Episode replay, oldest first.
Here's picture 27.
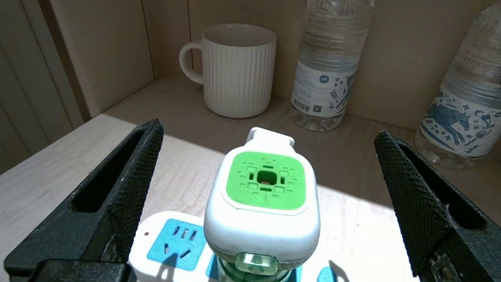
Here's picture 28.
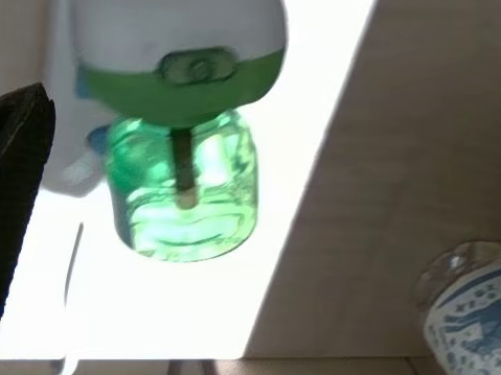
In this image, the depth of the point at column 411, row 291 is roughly 15.2 in.
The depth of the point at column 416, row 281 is 15.0 in.
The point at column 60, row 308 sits 12.5 in from the camera.
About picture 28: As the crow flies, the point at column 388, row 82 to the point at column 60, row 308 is 7.2 in.
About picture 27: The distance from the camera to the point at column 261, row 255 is 4.3 in.
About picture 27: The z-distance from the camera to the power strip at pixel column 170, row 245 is 7.2 in.
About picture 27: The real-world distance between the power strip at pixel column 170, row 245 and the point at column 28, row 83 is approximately 25.9 in.
